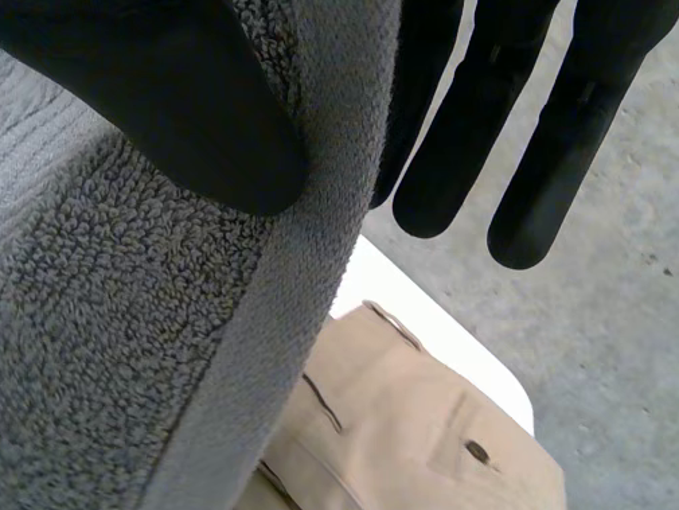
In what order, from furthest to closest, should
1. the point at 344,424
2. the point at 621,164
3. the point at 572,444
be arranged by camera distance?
the point at 572,444, the point at 621,164, the point at 344,424

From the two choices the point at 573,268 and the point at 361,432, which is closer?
the point at 361,432

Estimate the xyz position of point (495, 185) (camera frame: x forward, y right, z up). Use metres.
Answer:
(0.596, 0.177, 0.079)

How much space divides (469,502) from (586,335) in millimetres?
433

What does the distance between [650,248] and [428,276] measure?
24.8 centimetres

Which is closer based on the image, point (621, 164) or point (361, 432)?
point (361, 432)

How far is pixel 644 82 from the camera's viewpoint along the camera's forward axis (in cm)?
52.1

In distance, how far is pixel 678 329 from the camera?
57.5 centimetres

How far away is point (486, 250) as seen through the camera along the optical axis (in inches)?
24.42

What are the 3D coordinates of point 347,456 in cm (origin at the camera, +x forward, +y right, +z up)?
(25.1, 0.4, -9.5)

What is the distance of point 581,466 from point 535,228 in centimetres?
64.7

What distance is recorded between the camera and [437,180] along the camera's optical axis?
140 mm

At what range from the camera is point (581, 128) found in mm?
127

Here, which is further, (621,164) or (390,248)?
(390,248)

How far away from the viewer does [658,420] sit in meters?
0.61

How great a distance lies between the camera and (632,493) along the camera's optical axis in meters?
0.65

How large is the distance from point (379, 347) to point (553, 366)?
1.182ft

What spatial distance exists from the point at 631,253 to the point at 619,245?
0.051 ft

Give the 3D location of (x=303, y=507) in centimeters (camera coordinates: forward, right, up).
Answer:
(23.5, -1.6, -11.2)

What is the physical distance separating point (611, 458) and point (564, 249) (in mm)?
275

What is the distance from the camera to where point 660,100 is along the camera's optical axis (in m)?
0.52

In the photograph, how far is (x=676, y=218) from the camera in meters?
0.55

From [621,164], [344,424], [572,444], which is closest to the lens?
[344,424]
